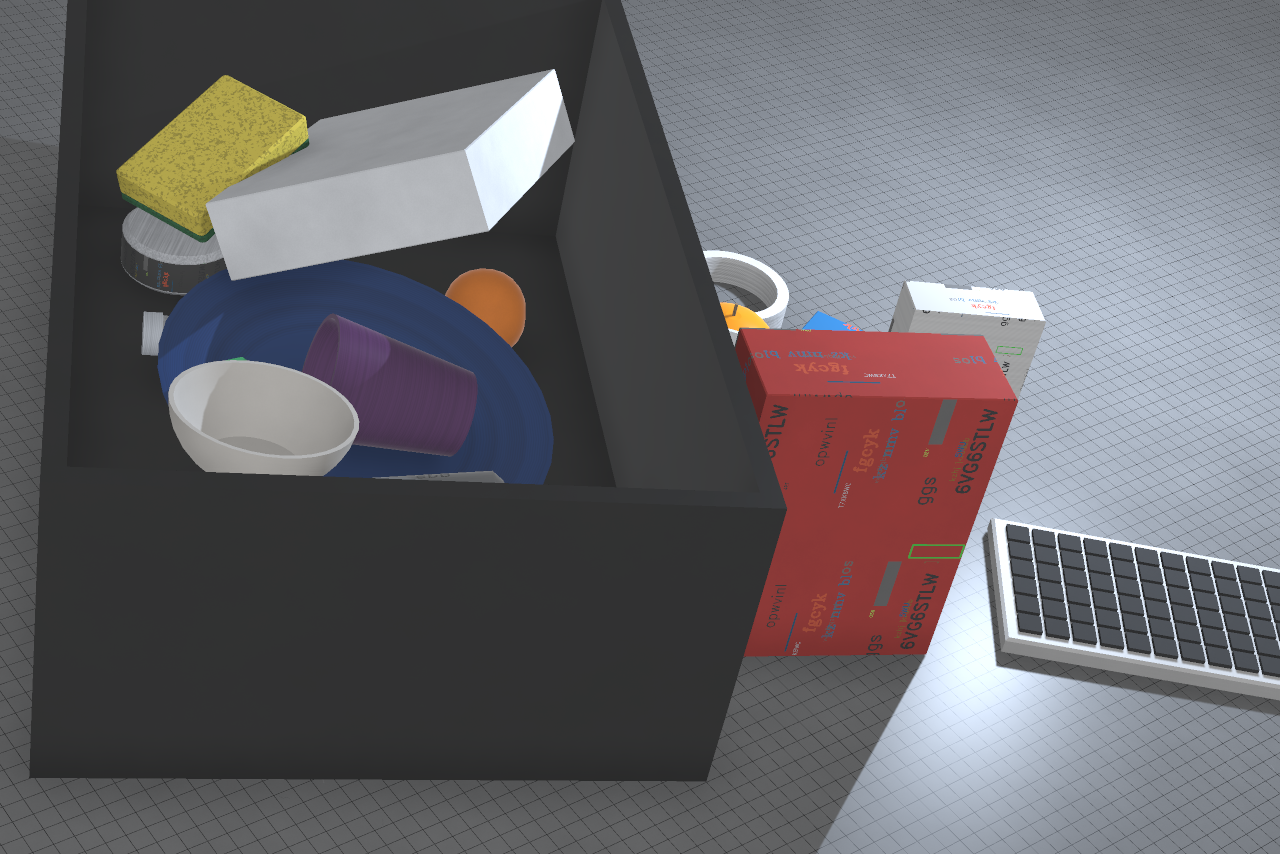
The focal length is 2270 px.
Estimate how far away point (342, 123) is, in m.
1.619
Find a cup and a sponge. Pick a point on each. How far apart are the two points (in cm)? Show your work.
Cup: pixel (394, 388), depth ≈ 141.7 cm
Sponge: pixel (209, 154), depth ≈ 152.7 cm
Difference across the image ≈ 21.0 cm
Depth difference = 152.7 − 141.7 = 11.0 cm
Straight-line distance = √(difference across the image² + depth difference²) = √(21.0² + 11.0²) = 23.7 cm
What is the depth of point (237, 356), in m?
1.477
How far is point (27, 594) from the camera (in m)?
1.404
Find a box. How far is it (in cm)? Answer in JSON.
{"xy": [395, 177], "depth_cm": 143.8}
